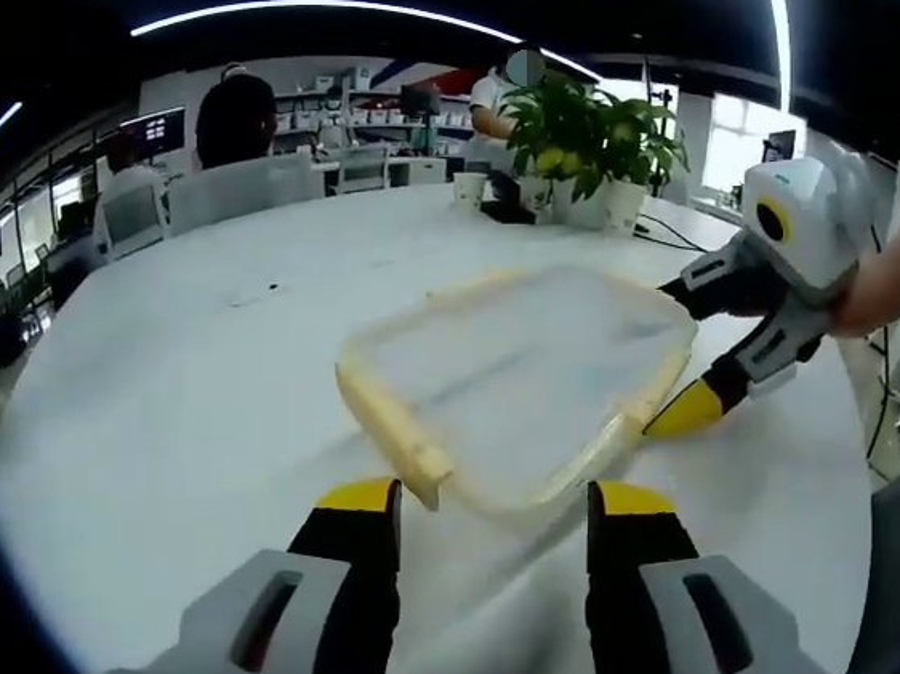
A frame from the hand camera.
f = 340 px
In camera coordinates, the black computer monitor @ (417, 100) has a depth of 336.7 centimeters.
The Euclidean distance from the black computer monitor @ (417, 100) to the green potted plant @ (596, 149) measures 390.0 centimeters.
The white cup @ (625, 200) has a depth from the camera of 57.7 centimeters.
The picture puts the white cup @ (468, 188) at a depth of 65.4 centimeters.
